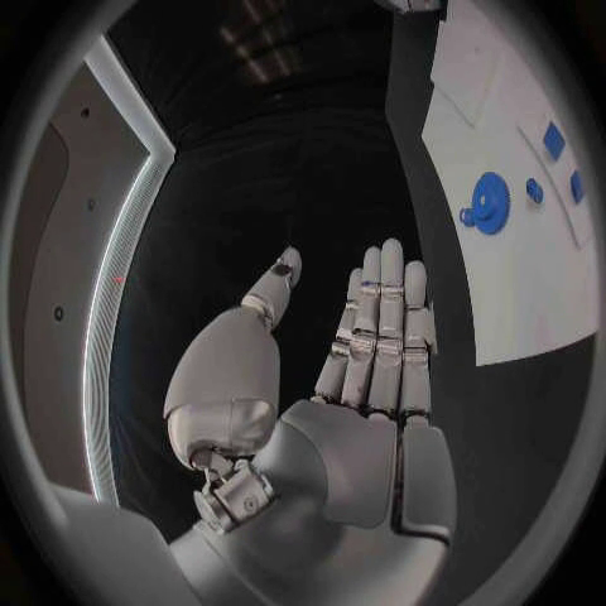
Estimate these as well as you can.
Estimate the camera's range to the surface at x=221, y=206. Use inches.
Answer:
Approx. 25.8 in
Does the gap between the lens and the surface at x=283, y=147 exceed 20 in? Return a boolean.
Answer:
True
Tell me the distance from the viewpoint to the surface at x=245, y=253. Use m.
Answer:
Approx. 0.550 m
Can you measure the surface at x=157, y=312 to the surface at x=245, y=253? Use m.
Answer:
Approx. 0.506 m
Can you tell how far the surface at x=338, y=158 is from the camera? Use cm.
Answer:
Approx. 53.6 cm
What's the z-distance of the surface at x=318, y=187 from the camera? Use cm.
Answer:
Approx. 53.1 cm
